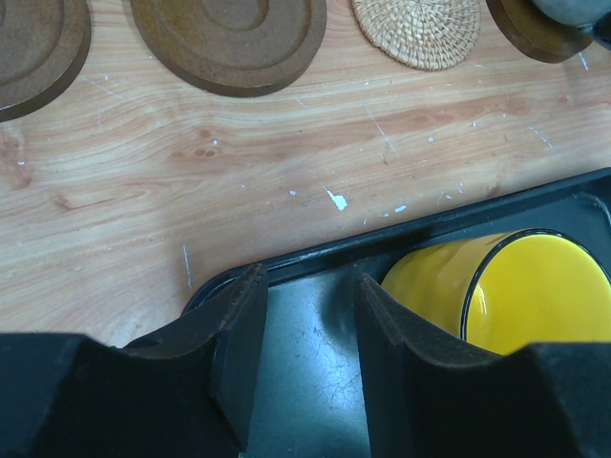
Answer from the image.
<question>How far away from the viewer does the yellow mug at column 520, row 296 sit in centimetres? Roughly is fine. Use a full sentence.</question>
<answer>In camera coordinates, the yellow mug at column 520, row 296 has a depth of 21 cm.</answer>
<question>15 cm — is the spot at pixel column 166, row 199 closer than that to the camera? (Y/N)</question>
<answer>N</answer>
<question>The dark coaster at column 523, row 29 and the spot at pixel column 9, row 293: which is further from the camera? Use a full sentence.</question>
<answer>Of the dark coaster at column 523, row 29 and the spot at pixel column 9, row 293, the one farther from the camera is the dark coaster at column 523, row 29.</answer>
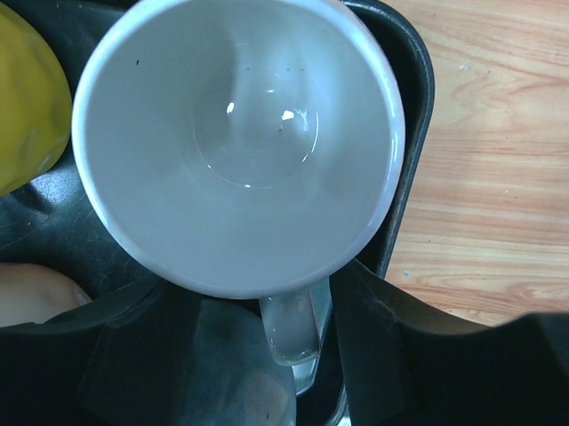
<question>How far away from the viewer does the white cup at column 240, row 142 sit in centimetres? Roughly is fine. Use a full sentence.</question>
<answer>In camera coordinates, the white cup at column 240, row 142 has a depth of 14 cm.</answer>
<question>20 cm — is the spot at pixel column 467, row 38 closer than that to the camera? (Y/N)</question>
<answer>Y</answer>
<question>The spot at pixel column 59, row 116 and the spot at pixel column 174, row 57: which is further from the camera? Use a full sentence.</question>
<answer>Of the spot at pixel column 59, row 116 and the spot at pixel column 174, row 57, the one farther from the camera is the spot at pixel column 59, row 116.</answer>
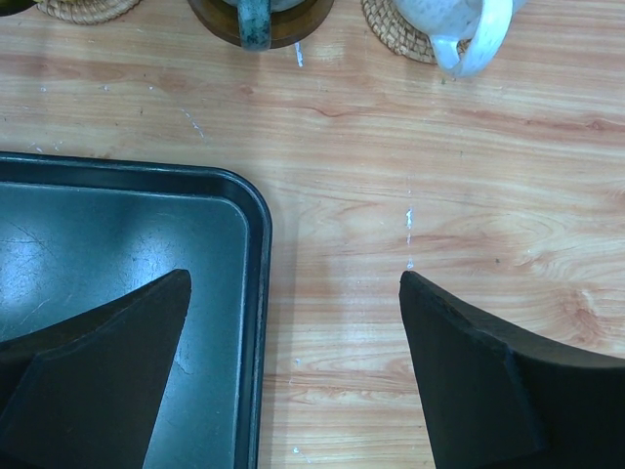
<question>How far away from the viewer does the tan coaster at column 391, row 29 sit in centimetres? Roughly is fine. Use a full sentence.</question>
<answer>In camera coordinates, the tan coaster at column 391, row 29 has a depth of 27 cm.</answer>
<question>4.6 cm — is the spot at pixel column 493, row 392 closer than that to the camera? (Y/N)</question>
<answer>N</answer>
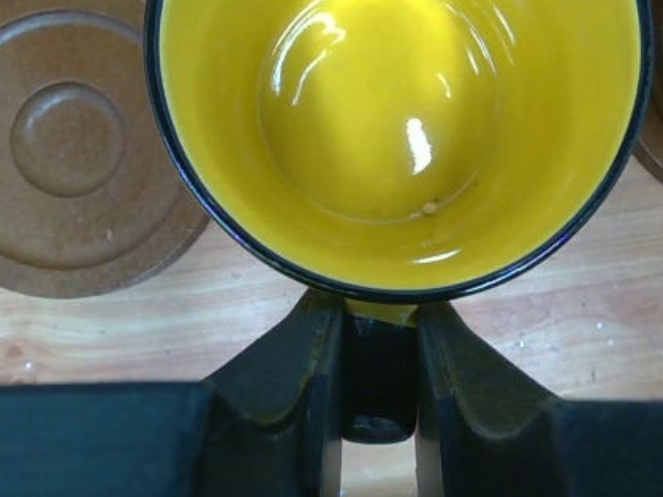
<question>How far away from the viewer does the spot at pixel column 361, row 342 sit in centimetres? Roughly is fine. Use a full sentence.</question>
<answer>In camera coordinates, the spot at pixel column 361, row 342 has a depth of 12 cm.</answer>
<question>8 cm — is the yellow cup at column 399, row 65 closer than that to the camera? (Y/N)</question>
<answer>N</answer>
